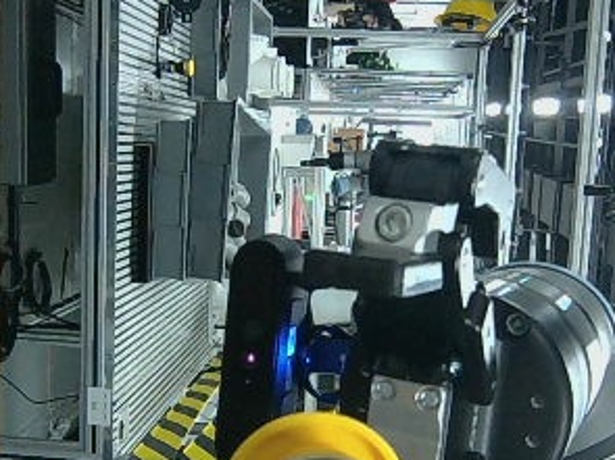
Query: the spot at pixel [376, 456] vs the spot at pixel [503, 369], which is further away
Use a full sentence.
Result: In terms of distance to the camera, between the spot at pixel [376, 456] and the spot at pixel [503, 369] the larger belongs to the spot at pixel [503, 369].
Query: distance camera the spot at pixel [549, 294]
Use a full sentence.
Result: The scene depth at the spot at pixel [549, 294] is 368 mm.
Query: Checking: how far is the spot at pixel [403, 257] from my camera right now? Use a full sentence.
Result: Seen from the camera, the spot at pixel [403, 257] lies at a depth of 227 mm.
Query: How far off is the spot at pixel [386, 267] from whoever took this picture? Use a full sentence.
Result: The camera sees the spot at pixel [386, 267] at a depth of 212 mm.
